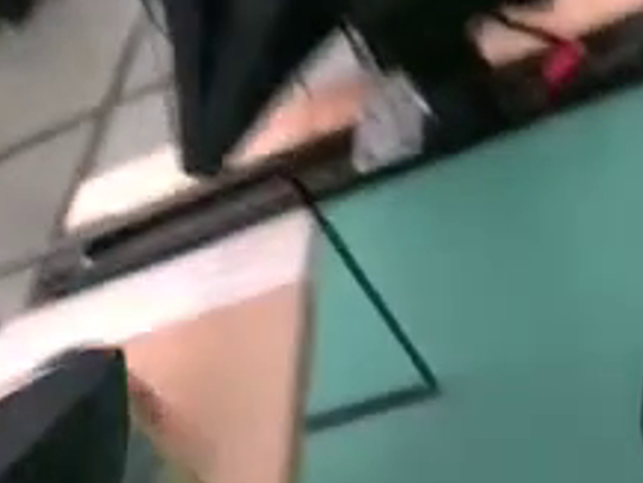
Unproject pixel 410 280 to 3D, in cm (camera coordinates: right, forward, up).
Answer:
(5.6, 61.1, -2.4)

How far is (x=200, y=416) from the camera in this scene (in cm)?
38.7

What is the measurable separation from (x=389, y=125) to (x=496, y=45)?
4.16 inches

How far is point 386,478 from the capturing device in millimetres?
513

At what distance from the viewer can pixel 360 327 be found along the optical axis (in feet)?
1.97

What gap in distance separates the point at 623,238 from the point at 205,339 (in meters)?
0.26

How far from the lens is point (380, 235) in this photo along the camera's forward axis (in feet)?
2.16

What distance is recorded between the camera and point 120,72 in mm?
3357

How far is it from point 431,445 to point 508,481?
52mm

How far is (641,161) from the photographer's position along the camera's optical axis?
22.99 inches

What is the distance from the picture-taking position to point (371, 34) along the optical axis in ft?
2.07

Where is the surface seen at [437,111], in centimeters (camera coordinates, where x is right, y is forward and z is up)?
(7.9, 66.1, 9.0)

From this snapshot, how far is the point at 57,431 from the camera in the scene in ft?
0.27

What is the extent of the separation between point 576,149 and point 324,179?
0.19 metres

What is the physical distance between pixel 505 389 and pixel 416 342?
0.07 m

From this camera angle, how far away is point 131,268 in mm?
772

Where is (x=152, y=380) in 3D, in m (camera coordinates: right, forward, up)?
(-0.074, 0.420, -0.061)

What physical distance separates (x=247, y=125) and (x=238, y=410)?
13.0 cm
